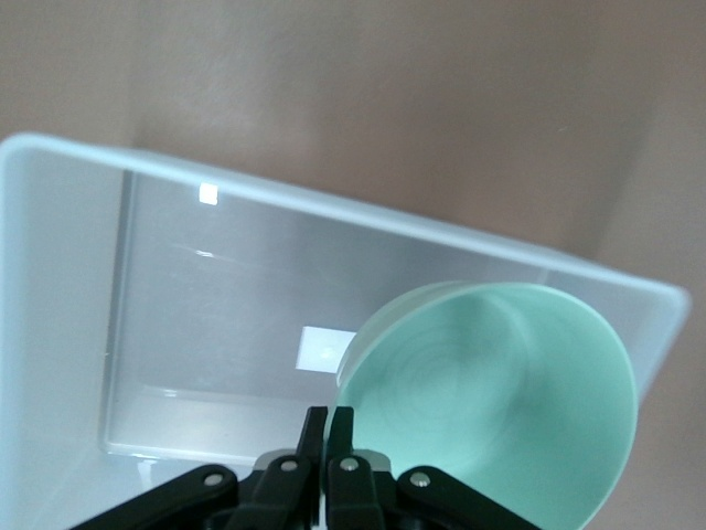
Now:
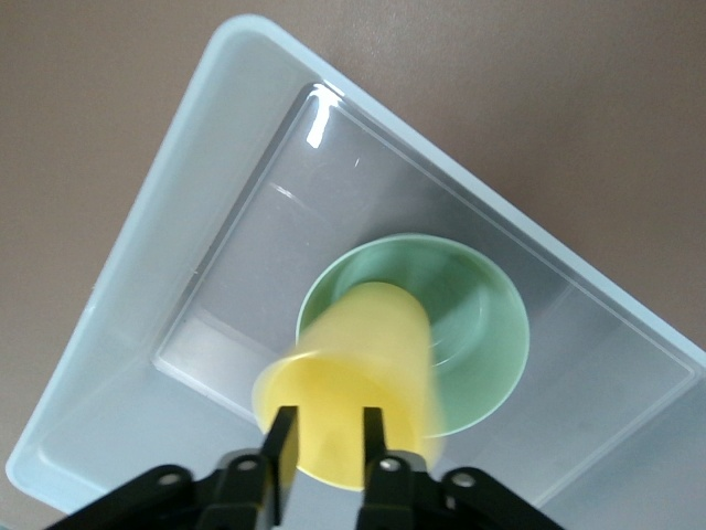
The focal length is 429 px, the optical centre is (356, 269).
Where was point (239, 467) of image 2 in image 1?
on the gripper
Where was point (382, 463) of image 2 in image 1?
on the gripper
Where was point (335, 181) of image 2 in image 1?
[192, 227]
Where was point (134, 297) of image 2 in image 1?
[43, 396]
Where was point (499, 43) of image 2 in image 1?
[271, 66]
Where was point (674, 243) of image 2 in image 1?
[483, 165]
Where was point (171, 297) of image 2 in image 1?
[92, 384]
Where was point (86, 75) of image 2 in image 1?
out of view
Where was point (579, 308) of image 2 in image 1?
[439, 246]
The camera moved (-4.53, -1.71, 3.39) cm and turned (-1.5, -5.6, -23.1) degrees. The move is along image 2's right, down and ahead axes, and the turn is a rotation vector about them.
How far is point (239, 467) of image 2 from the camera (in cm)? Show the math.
Match in image 1: it moves with the camera, so can't triangulate
Depth by eye ≈ 11.6 cm
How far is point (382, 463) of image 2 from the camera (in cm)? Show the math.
Match in image 1: it moves with the camera, so can't triangulate
Depth by eye ≈ 11.7 cm
